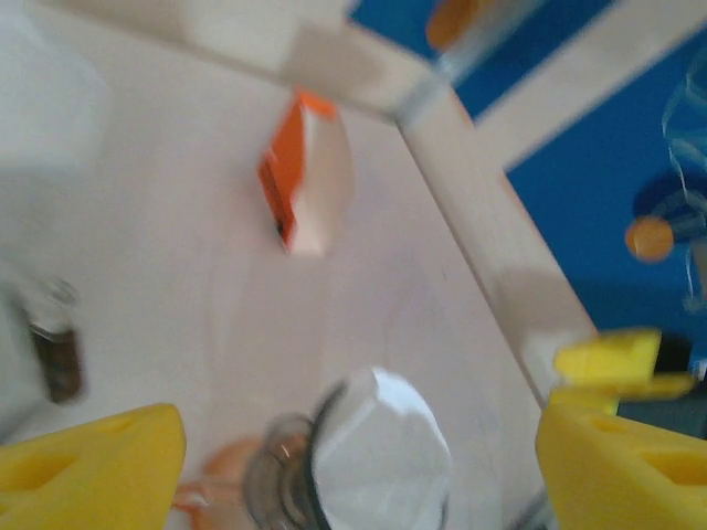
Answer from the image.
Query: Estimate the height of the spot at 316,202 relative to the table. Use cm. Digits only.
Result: 6.9
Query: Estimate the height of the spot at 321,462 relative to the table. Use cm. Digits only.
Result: 16.2
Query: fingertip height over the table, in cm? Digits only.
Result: 28.5
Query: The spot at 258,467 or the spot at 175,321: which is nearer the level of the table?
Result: spot at 175,321
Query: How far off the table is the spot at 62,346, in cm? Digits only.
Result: 7.9
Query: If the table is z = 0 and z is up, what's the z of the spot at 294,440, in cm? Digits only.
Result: 9.3
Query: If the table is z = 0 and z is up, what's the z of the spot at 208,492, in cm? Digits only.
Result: 7.4
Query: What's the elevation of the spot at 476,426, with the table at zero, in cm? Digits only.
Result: 0.0
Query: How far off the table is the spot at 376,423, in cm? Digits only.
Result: 16.7
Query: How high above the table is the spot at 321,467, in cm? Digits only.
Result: 16.1
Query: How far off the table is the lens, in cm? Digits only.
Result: 35.8
